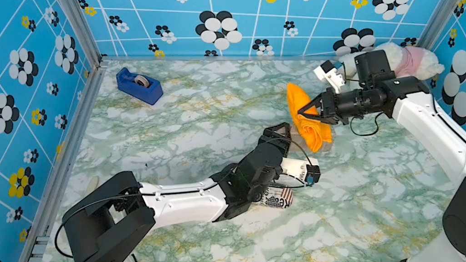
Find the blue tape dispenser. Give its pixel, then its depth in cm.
(147, 90), 107.1 cm
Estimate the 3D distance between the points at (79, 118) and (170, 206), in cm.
75.3
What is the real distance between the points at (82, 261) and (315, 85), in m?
0.898
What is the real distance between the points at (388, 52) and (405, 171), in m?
0.376
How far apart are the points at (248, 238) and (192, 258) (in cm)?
14.3
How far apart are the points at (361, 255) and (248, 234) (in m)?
0.275
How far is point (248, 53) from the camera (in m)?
1.264
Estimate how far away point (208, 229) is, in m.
0.850
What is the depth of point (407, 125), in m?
0.586
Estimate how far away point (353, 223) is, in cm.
85.8
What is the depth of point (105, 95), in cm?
112.5
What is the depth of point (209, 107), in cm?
109.0
